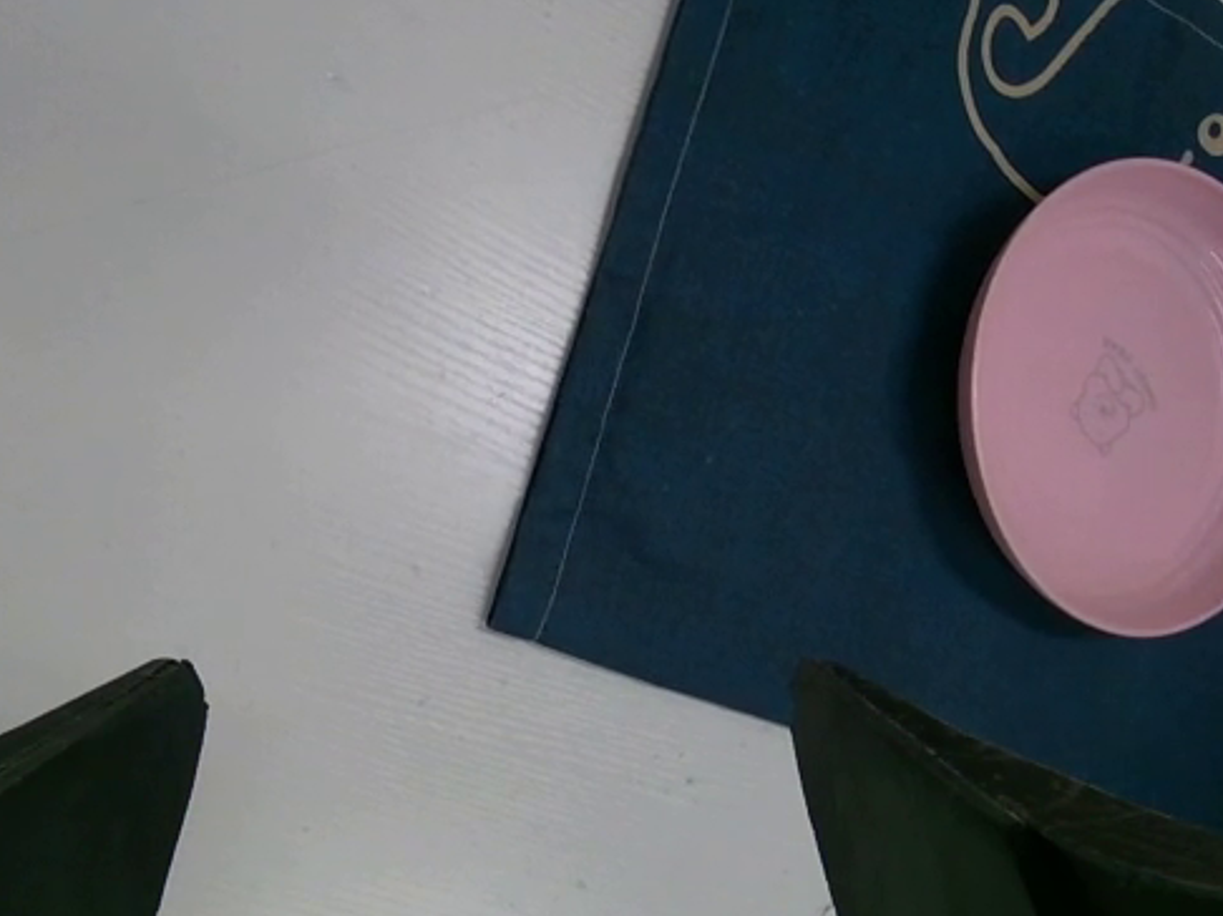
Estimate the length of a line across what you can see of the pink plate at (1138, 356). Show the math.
Real size ≈ 19.9 cm
Edges: (1138, 159), (1138, 635)
Apparent size = 635 - 159 = 476 px
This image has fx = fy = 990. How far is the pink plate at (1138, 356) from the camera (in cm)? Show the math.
Depth = focal length * real size / apparent size = 990 * 19.9 / 476 = 41.4 cm
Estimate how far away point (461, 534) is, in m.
0.343
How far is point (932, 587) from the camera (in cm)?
40.9
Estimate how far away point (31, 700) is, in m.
0.302
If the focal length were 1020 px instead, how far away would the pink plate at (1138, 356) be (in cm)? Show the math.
Depth = focal length * real size / apparent size = 1020 * 19.9 / 476 = 42.6 cm
